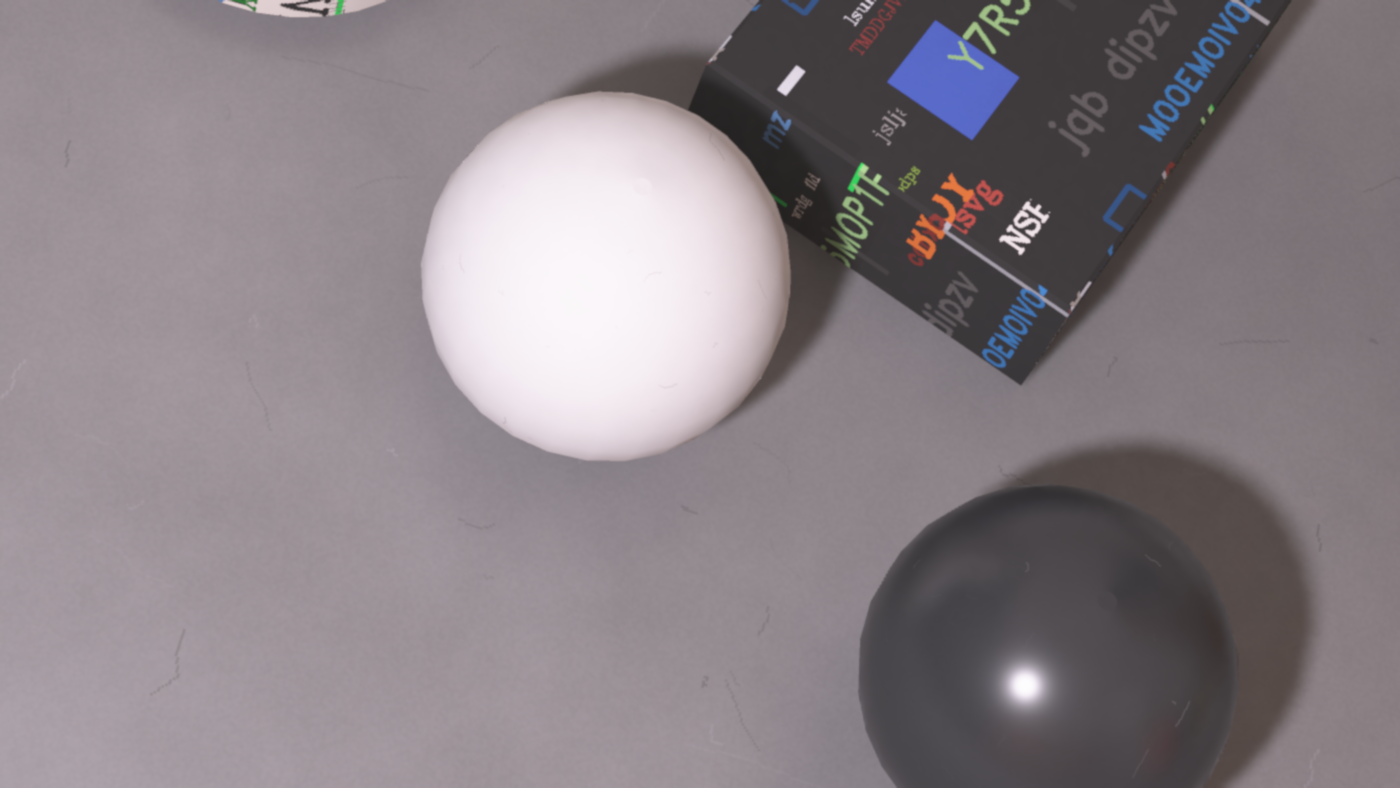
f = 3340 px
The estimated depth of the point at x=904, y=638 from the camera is 48.5 cm.
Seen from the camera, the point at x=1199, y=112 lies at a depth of 55.3 cm.
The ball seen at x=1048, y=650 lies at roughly 47.3 cm from the camera.
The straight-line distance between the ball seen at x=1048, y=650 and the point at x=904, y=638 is 2.3 cm.
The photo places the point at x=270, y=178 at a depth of 54.2 cm.
